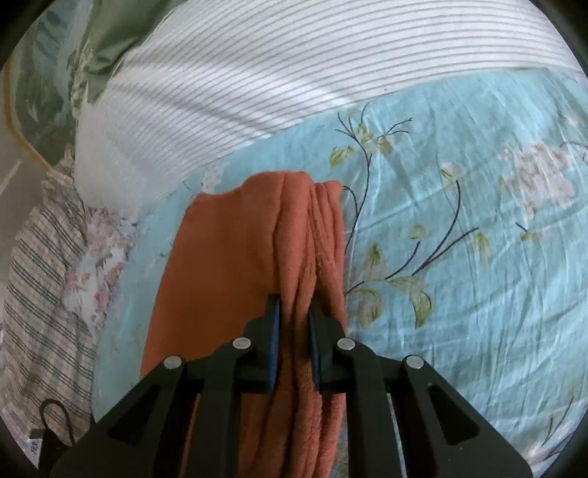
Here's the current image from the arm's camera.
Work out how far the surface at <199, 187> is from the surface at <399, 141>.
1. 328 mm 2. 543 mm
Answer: 1.
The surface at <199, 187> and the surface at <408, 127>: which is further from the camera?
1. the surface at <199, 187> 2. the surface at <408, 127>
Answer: 1.
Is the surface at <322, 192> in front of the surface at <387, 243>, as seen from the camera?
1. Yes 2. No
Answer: 2.
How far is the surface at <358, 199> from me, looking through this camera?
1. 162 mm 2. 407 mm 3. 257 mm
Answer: 1.
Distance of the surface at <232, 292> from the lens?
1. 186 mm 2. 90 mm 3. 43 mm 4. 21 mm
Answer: 1.
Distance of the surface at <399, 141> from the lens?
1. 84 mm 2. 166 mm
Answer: 2.
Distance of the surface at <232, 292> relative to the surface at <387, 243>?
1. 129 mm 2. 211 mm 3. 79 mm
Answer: 1.
